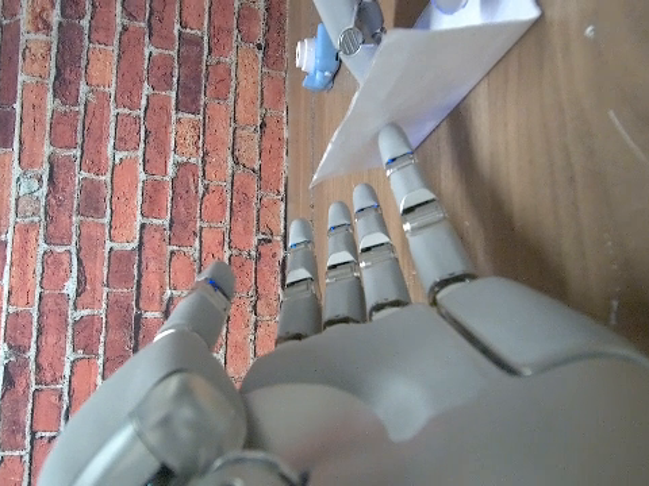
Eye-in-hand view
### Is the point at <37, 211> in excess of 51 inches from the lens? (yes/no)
No

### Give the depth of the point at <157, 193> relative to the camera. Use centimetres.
67

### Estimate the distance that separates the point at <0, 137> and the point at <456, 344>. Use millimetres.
963

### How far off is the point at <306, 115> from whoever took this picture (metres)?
0.56

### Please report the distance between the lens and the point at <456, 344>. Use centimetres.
7

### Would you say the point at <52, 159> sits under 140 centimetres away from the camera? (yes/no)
Yes

